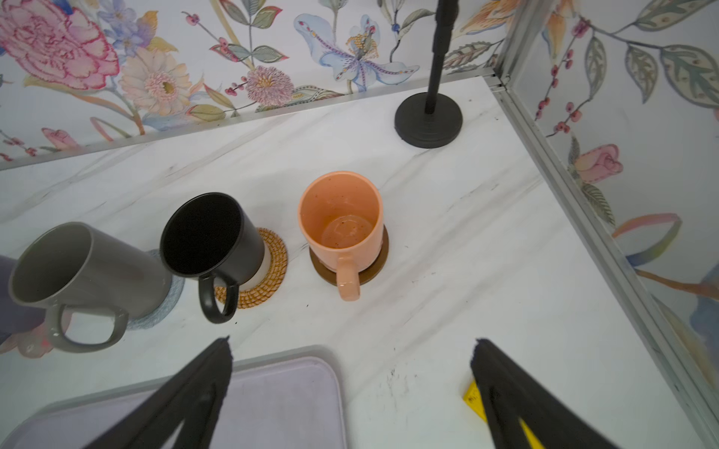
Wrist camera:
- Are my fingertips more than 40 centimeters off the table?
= No
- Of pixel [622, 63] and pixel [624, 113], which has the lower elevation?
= pixel [624, 113]
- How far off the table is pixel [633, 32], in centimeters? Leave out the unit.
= 12.2
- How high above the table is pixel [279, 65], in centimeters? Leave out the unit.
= 6.2
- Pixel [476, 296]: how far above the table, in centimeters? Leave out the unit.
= 0.0
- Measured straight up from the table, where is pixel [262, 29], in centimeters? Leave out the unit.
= 12.1
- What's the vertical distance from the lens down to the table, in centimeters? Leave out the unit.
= 32.6
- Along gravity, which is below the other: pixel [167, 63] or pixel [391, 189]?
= pixel [391, 189]
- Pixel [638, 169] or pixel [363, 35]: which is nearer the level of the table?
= pixel [638, 169]
